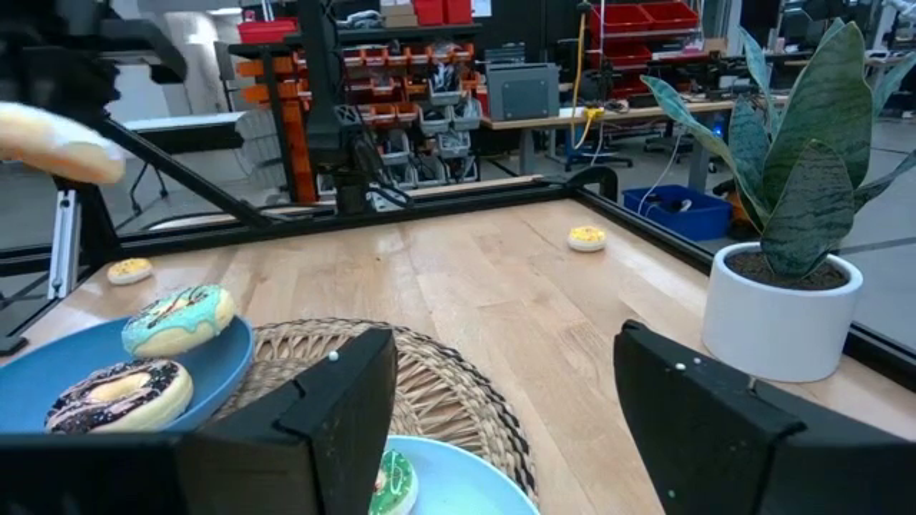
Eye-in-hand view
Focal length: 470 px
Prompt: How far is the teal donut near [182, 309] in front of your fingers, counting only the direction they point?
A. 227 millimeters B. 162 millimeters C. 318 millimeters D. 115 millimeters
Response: A

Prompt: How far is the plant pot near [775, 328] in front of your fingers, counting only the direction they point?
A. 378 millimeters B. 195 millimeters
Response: B

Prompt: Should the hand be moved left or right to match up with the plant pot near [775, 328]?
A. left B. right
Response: B

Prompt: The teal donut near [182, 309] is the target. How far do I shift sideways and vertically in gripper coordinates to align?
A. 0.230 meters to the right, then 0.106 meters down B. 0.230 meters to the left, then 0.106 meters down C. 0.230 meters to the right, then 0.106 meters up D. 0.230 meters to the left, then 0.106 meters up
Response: B

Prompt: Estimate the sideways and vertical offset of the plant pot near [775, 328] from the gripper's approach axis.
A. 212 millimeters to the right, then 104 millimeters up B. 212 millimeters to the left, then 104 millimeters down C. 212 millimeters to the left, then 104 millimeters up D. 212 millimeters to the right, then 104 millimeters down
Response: D

